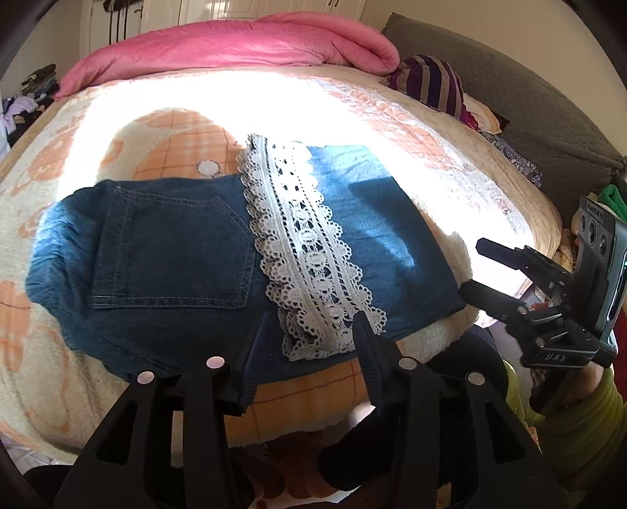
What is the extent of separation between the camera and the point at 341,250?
0.18 m

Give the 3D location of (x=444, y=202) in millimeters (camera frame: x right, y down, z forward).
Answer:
(187, -78, 296)

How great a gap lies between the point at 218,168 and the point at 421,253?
0.756 feet

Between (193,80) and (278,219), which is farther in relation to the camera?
(193,80)

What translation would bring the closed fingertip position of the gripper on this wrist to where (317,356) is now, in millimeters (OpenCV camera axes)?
(4, 25, 6)

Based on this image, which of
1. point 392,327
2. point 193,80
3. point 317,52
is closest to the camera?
point 392,327

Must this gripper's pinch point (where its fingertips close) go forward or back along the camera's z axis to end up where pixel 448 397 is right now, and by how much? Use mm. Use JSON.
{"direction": "back", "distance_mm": 71}

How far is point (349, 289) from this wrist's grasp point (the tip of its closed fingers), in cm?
4.5

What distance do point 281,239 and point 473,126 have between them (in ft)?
4.07

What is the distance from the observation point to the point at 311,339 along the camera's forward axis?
13.5 centimetres

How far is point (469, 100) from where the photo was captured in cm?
86.3

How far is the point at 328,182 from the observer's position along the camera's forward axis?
9.13 inches

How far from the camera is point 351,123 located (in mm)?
394

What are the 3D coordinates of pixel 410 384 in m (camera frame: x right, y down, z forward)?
(0.032, 0.042, 0.066)

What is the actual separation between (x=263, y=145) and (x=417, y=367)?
0.723 ft

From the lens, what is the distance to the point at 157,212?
15.3cm

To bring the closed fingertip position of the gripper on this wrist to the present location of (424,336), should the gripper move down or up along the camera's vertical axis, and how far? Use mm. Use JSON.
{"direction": "down", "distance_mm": 35}

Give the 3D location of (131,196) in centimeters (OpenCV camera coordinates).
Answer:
(-13.8, -4.6, 14.1)

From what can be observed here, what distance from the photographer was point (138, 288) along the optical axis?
0.11m

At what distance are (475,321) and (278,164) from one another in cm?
25.9

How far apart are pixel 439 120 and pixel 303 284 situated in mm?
889

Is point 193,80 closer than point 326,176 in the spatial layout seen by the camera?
No

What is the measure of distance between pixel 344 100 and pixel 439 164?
0.904 ft

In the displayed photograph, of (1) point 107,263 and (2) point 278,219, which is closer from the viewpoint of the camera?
(1) point 107,263

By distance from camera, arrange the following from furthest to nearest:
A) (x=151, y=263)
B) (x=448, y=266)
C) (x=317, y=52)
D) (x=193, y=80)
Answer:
(x=317, y=52)
(x=193, y=80)
(x=448, y=266)
(x=151, y=263)

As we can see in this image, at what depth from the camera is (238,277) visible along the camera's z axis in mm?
155

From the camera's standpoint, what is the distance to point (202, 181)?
0.20 m
